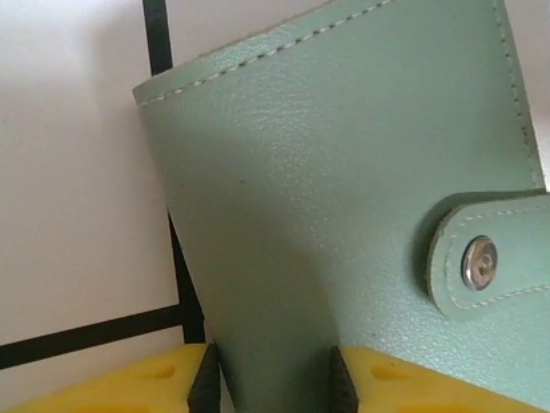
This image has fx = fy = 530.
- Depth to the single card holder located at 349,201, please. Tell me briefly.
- The single card holder located at 349,201 has a depth from the camera of 0.090 metres.
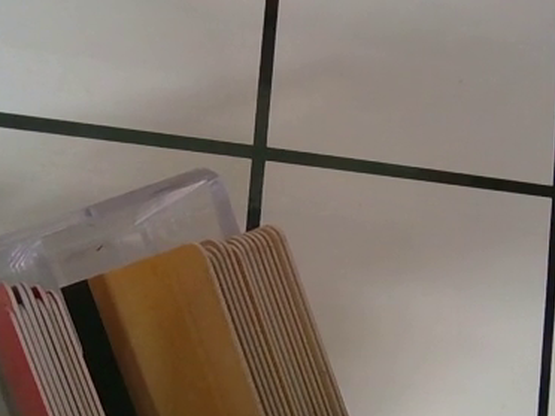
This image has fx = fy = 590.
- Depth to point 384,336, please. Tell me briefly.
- Point 384,336 has a depth from the camera of 0.174 metres.
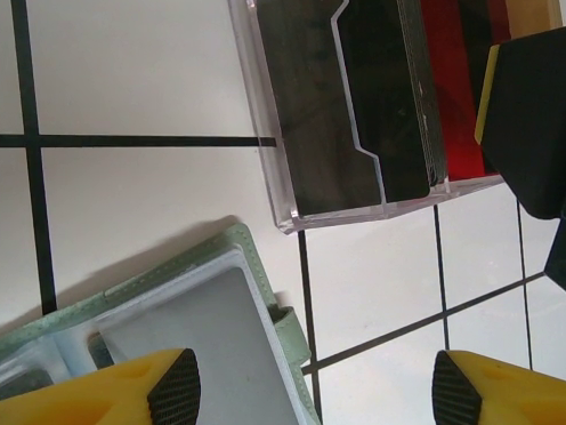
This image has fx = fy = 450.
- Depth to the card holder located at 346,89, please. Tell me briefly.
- The card holder located at 346,89 has a depth from the camera of 0.166 metres.
